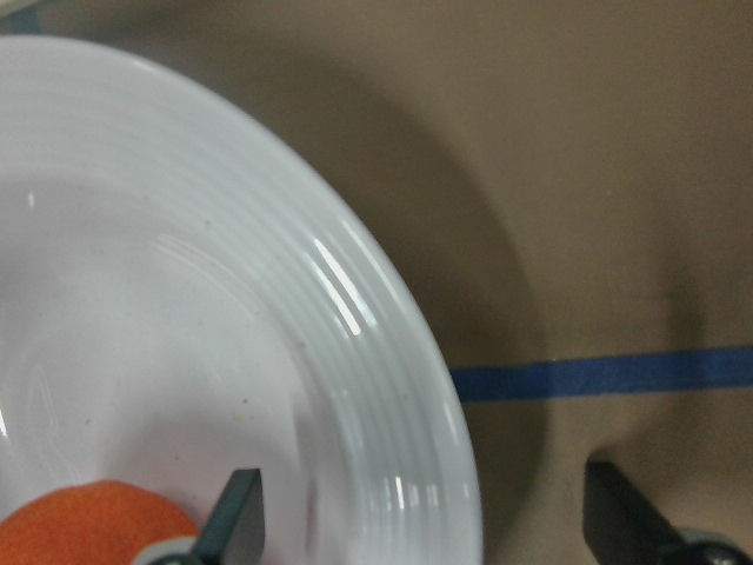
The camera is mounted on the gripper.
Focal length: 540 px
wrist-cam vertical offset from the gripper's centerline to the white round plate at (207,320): Up by 1.9in
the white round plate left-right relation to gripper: Left
